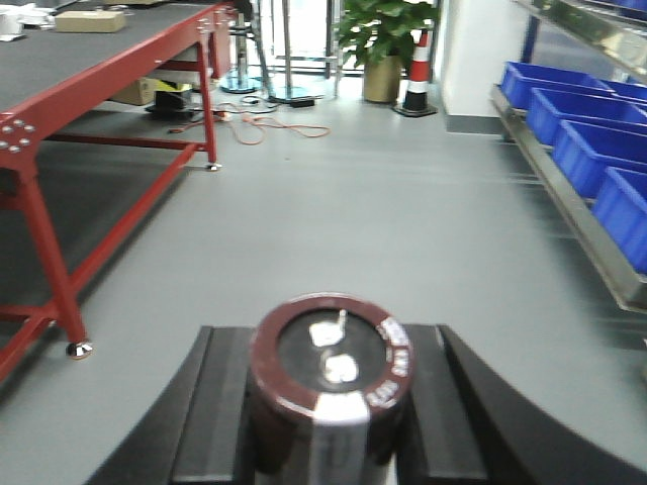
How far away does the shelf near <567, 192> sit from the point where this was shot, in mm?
It's 1762 mm away.

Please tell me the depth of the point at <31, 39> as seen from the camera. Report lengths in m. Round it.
The depth is 1.69 m.

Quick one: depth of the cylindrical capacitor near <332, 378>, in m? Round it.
Close to 0.09 m.

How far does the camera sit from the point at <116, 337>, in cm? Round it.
I'd estimate 164 cm.

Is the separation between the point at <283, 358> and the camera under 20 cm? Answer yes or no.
yes

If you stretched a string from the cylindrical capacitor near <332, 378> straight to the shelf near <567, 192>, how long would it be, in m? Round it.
Roughly 1.88 m.

